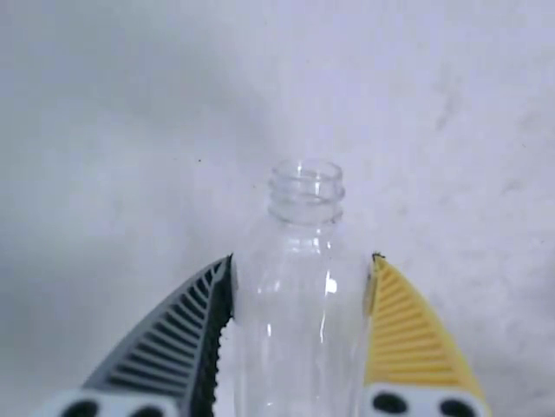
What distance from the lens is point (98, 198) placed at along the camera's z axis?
18.1 cm

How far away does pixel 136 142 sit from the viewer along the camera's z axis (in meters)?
0.176

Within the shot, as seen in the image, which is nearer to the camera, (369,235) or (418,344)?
(418,344)

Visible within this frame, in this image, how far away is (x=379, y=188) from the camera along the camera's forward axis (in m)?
0.178

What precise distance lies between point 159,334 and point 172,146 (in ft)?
0.335

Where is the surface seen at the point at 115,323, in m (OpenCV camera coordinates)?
(-0.080, 0.056, 0.193)

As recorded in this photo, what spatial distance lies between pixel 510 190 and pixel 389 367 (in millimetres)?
128

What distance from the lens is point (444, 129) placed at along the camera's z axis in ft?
0.567

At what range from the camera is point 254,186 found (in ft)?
0.586

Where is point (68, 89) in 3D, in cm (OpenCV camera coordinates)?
(-9.2, -5.3, 17.2)

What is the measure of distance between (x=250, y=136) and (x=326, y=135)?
3.4 cm

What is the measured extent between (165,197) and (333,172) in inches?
3.07

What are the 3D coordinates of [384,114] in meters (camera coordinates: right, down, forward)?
(0.046, -0.042, 0.172)

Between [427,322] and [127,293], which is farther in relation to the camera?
[127,293]

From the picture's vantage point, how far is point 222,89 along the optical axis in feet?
0.560

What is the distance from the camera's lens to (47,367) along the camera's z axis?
199 mm

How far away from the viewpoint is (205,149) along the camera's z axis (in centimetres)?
17.6

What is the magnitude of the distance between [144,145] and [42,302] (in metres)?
0.094

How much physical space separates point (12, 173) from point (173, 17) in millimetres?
102

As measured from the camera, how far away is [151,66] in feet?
0.556

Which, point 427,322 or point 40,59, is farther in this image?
point 40,59
